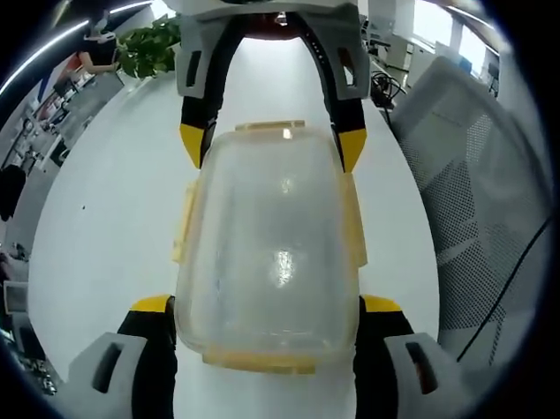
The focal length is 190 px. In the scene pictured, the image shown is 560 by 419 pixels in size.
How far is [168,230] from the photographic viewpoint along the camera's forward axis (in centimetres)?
19.8

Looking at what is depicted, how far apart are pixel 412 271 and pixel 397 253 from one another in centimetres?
2.8

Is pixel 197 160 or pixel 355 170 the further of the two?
pixel 355 170

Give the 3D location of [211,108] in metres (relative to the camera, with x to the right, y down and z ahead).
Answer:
(-0.046, -0.069, 0.108)

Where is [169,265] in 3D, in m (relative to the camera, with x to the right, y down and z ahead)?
(-0.125, 0.063, 0.179)

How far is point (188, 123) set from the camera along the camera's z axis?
0.374 ft

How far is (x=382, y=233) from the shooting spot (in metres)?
0.173

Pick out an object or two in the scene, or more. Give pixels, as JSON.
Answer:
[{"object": "grey mesh chair", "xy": [474, 200]}, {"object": "white table", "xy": [103, 227]}, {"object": "clear plastic food container", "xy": [271, 235]}, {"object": "potted plant", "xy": [147, 46]}]

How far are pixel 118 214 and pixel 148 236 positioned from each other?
10.0 centimetres

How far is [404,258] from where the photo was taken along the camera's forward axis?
158 millimetres

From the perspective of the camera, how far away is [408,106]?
21.2 centimetres

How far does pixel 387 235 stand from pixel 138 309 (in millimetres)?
218

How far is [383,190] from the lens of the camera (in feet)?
0.640

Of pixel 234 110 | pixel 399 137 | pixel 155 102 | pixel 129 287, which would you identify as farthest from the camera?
pixel 155 102

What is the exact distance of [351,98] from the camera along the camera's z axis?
0.097m

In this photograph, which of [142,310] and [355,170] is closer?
[142,310]

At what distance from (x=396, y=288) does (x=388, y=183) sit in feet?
0.403

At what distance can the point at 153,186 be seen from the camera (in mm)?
235
